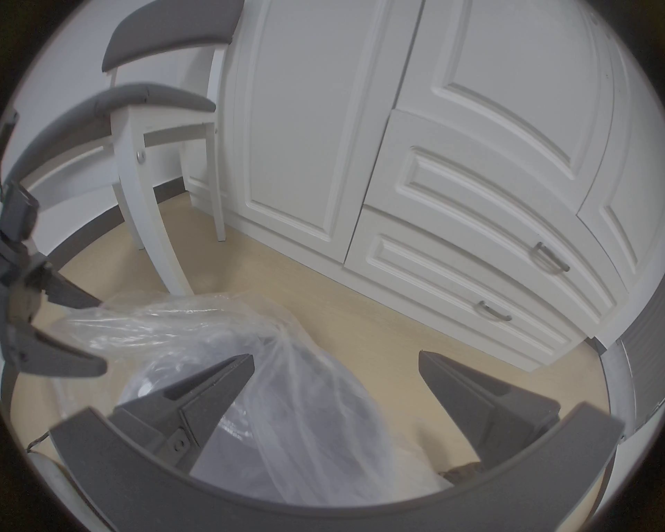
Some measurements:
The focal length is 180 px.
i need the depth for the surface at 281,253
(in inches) ~23.1 inches
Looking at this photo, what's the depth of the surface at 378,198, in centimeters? ~33.3 centimeters
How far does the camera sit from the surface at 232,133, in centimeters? ~38.4 centimeters
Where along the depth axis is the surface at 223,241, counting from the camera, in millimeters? ~577 millimeters
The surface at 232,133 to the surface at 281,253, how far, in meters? ~0.392 meters
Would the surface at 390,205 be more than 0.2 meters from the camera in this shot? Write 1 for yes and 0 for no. 1
